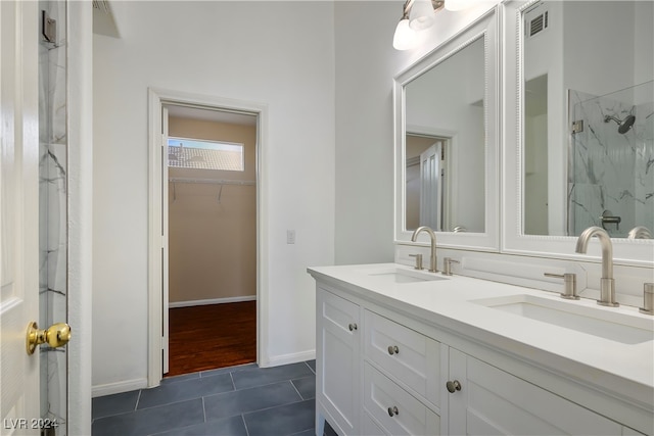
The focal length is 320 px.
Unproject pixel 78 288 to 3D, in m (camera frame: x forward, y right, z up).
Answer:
(1.06, -0.83, -0.24)

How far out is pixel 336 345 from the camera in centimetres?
147

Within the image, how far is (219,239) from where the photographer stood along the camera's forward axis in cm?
436

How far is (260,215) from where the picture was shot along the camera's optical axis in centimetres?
249

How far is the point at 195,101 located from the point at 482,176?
78.2 inches

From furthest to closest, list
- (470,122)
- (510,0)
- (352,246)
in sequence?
1. (352,246)
2. (470,122)
3. (510,0)

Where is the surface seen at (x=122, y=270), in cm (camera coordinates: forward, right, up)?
(214, -138, -35)

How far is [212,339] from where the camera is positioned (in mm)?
3078

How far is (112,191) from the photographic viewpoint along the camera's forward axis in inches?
82.9

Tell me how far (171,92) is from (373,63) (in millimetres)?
1441

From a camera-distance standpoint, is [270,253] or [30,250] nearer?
[30,250]

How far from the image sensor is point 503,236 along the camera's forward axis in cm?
131

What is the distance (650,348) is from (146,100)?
8.73ft

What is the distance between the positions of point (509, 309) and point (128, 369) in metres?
2.34

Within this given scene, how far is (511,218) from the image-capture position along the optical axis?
1291mm

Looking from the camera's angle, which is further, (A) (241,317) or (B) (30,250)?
(A) (241,317)

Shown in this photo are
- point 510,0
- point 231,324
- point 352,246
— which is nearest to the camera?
point 510,0

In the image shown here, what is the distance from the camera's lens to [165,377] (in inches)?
90.7

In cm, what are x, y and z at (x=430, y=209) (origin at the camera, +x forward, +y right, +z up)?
(178, 58, 5)

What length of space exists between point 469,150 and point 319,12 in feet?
6.58

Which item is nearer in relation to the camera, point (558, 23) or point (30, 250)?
point (30, 250)

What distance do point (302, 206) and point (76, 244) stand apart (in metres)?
1.70

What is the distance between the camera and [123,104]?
6.98 feet
